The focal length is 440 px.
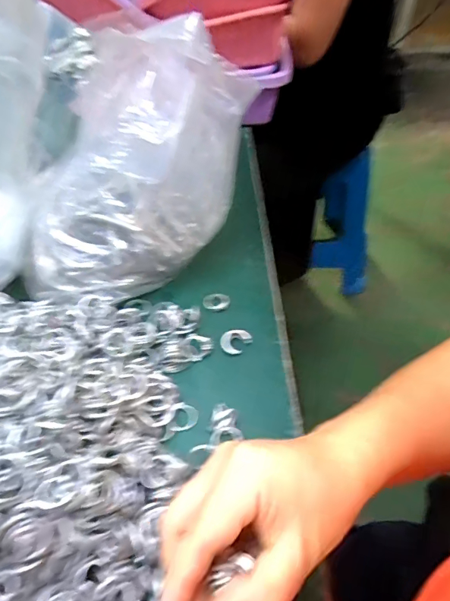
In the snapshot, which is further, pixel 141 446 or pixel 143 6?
pixel 143 6

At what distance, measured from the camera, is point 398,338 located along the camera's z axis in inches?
52.34

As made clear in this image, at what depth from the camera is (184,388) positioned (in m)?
0.393

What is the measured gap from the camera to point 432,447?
26.9 centimetres

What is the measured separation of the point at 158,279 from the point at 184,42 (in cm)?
22.0

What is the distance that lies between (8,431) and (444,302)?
4.315ft

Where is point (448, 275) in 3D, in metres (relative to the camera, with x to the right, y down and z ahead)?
(0.698, -0.078, 1.380)

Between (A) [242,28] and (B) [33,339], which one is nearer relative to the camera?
(B) [33,339]

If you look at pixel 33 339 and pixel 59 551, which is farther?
pixel 33 339

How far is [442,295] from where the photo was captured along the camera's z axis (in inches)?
52.81

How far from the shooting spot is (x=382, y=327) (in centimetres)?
133.2

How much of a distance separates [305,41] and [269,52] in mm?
180

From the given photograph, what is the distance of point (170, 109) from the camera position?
16.66 inches

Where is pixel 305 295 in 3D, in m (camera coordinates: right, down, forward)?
(0.241, -0.016, 1.318)

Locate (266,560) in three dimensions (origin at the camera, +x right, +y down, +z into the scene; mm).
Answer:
(19, 119, 201)

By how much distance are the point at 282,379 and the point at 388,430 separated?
0.143 m

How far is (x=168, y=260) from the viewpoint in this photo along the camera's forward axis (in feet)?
1.468

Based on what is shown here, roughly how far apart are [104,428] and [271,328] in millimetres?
188

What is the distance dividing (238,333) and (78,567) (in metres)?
0.226

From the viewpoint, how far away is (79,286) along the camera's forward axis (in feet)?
1.410

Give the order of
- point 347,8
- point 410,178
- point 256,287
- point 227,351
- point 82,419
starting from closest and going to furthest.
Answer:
point 82,419, point 227,351, point 256,287, point 347,8, point 410,178

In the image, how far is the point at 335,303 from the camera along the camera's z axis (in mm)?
1338

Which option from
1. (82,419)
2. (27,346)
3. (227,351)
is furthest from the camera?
(227,351)
